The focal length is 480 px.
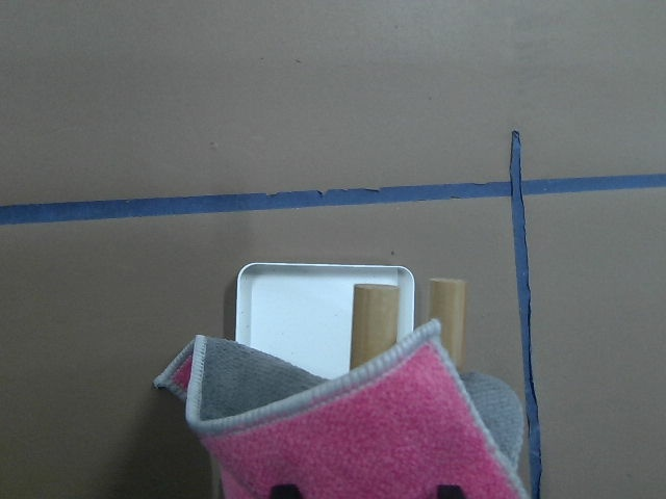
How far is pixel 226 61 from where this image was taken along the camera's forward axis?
0.276 m

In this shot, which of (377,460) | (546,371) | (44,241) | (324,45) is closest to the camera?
(377,460)

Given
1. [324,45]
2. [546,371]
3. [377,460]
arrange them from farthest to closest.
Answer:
[546,371], [324,45], [377,460]

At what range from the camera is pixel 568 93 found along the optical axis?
33.7 cm

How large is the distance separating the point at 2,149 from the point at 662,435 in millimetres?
471

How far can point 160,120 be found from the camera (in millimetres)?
267

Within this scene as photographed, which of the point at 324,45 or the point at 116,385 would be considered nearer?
the point at 116,385

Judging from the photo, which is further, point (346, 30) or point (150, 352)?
point (346, 30)

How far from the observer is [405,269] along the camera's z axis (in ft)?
0.983

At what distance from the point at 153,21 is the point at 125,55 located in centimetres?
2.5

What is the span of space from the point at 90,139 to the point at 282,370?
6.46 inches

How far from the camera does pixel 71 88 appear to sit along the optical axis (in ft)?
0.838

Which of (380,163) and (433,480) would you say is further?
(380,163)

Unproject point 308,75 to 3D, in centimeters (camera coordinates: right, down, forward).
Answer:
(-1.5, -10.6, 28.9)

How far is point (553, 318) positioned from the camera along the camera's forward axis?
33.4 cm

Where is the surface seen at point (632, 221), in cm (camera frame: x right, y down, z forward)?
(21.7, -2.2, 35.2)

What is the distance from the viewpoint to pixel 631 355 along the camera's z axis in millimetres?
352

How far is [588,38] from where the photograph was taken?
34.1 centimetres

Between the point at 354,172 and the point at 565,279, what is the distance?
6.63 inches

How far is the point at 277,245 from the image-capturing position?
28.4 centimetres

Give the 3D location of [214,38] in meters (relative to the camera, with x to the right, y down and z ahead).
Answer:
(-0.067, -0.121, 0.275)

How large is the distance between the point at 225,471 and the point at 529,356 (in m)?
0.239

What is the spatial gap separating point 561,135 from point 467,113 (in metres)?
0.073
